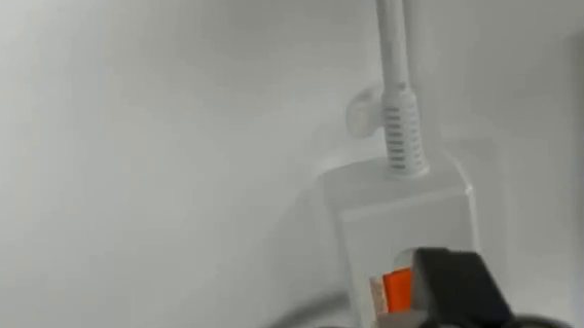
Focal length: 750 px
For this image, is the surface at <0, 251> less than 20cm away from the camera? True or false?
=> false
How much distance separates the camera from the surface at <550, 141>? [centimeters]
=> Around 28.8cm.
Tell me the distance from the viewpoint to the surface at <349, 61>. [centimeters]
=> Close to 26.9cm.
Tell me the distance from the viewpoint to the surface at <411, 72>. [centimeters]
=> I'd say 27.4cm.
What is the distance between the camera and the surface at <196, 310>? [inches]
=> That's 11.9in.
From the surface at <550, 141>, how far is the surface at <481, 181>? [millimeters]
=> My estimate is 30mm.
